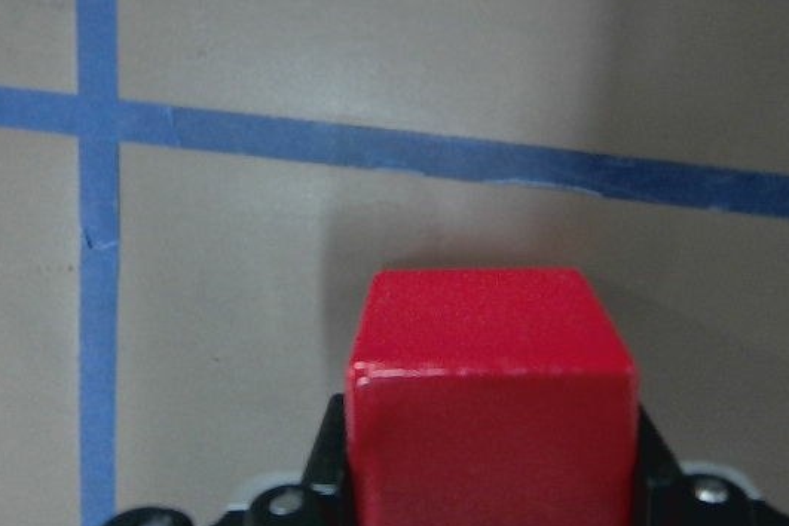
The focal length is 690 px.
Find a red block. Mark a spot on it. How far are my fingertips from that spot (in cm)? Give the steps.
Where the fingertips would meet: pixel (477, 428), depth ≈ 16.0 cm
Red block: pixel (491, 401), depth ≈ 11.8 cm
Ahead = object depth − fingertip depth = 11.8 − 16.0 = -4.2 cm
Right of the fingertips ≈ -0.1 cm
Down from the fingertips ≈ -2.0 cm
Distance = √(ahead² + right² + down²) = √((-4.2)² + (-0.1)² + (-2.0)²) = 4.7 cm
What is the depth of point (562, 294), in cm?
14.6
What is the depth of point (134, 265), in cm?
17.4
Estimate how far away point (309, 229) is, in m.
0.168
